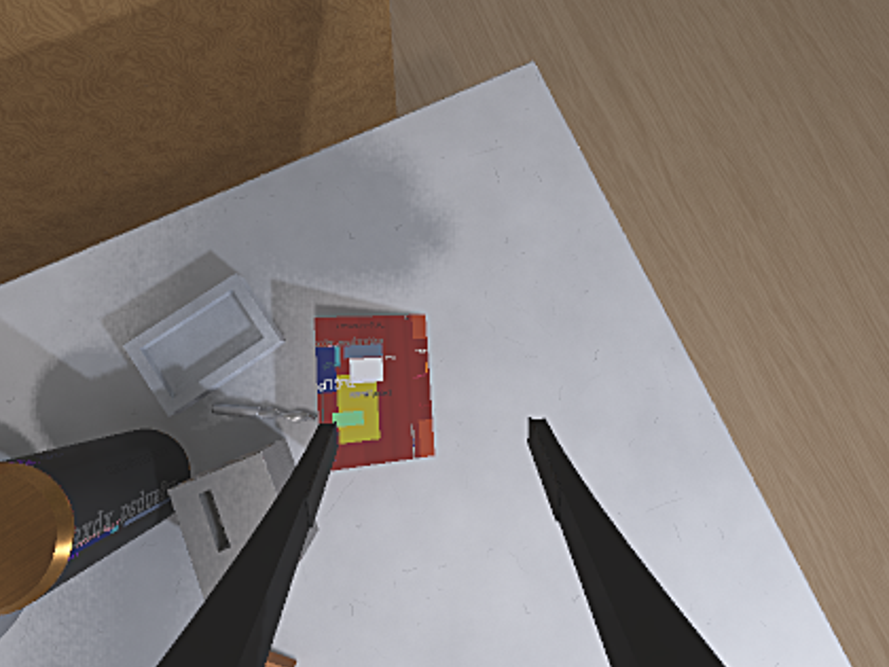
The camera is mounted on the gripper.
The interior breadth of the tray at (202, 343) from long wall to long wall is 42 mm.
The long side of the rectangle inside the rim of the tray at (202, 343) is 73 mm.
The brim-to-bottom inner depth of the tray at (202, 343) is 8 mm.
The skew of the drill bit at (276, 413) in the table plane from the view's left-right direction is 5 degrees.
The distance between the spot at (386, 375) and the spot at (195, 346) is 136 mm.
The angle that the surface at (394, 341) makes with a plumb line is 72 degrees.
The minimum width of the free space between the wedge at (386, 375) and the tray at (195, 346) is 26 mm.
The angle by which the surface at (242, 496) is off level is 0 degrees.
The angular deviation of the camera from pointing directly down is 5 degrees.
